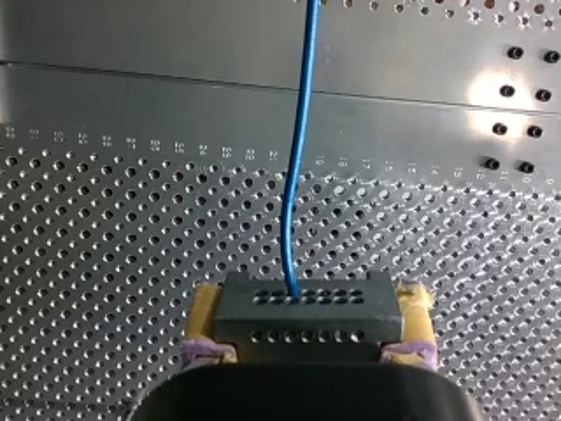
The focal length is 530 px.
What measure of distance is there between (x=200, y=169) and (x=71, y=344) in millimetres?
201

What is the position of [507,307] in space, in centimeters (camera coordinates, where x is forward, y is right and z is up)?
(46.7, 20.5, -8.8)

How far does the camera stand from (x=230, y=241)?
45.3 centimetres

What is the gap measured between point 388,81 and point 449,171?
9.0cm

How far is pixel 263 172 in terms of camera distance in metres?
0.438

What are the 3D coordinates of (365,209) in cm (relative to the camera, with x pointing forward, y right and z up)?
(44.3, 7.2, 0.1)

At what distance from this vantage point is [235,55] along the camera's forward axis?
412 millimetres

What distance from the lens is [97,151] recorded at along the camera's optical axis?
434 millimetres

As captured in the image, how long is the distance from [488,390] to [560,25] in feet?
1.072

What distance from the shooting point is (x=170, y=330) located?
47.5 cm

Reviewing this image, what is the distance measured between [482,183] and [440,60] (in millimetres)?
107

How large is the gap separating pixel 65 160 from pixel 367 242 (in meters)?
0.257

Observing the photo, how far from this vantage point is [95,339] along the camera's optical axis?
1.570 ft

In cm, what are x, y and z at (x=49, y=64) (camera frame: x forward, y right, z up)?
(41.8, -17.6, 11.2)

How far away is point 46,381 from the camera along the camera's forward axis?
1.607 ft

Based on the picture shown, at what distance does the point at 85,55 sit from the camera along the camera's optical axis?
415 mm

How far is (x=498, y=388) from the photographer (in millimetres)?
490

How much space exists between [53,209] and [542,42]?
1.353 feet
